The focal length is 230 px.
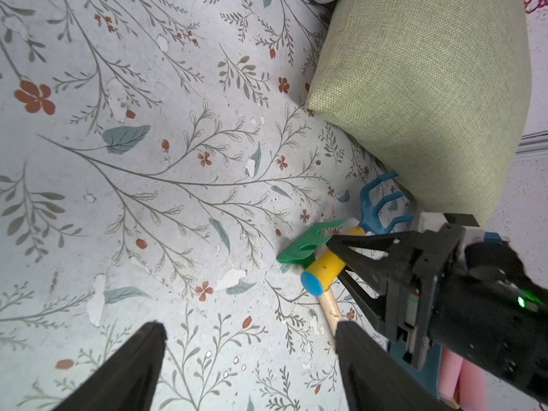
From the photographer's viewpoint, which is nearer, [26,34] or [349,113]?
[26,34]

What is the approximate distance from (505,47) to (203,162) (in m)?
0.319

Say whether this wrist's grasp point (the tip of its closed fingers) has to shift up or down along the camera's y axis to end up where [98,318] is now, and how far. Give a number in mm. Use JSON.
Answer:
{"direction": "down", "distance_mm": 19}

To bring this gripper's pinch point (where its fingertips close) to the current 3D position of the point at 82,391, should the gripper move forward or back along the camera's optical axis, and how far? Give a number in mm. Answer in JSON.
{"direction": "back", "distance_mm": 38}

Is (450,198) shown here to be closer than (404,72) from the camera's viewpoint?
No

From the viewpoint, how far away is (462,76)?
0.219 metres

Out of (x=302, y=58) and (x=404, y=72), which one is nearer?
(x=404, y=72)

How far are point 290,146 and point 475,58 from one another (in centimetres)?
17.7

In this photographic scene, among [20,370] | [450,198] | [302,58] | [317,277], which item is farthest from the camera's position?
[450,198]

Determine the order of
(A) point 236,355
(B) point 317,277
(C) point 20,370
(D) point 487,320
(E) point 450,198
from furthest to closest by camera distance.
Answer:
(E) point 450,198 → (B) point 317,277 → (A) point 236,355 → (D) point 487,320 → (C) point 20,370

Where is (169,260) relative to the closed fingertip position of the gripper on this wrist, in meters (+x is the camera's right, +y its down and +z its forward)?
(-0.072, -0.011, 0.073)

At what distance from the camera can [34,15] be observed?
12.4 cm

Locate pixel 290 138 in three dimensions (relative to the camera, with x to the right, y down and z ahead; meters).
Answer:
(0.016, -0.068, 0.250)

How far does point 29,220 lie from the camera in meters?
0.121

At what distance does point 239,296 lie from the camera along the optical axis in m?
0.206

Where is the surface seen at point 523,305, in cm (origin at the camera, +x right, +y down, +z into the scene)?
(15.1, 5.7, 15.4)

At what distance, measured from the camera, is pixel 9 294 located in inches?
4.51

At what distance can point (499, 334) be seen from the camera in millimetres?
148

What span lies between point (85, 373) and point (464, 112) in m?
0.361

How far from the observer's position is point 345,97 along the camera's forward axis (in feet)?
0.642

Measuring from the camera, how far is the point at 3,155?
11.5 centimetres

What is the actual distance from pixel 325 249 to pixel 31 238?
0.774ft

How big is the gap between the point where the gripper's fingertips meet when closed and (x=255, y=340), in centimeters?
13.8

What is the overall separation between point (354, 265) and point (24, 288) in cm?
23.3

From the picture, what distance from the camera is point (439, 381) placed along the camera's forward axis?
12.15 inches

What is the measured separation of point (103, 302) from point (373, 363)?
0.521 feet

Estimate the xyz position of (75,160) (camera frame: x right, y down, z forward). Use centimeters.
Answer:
(-12.6, -2.7, 13.5)
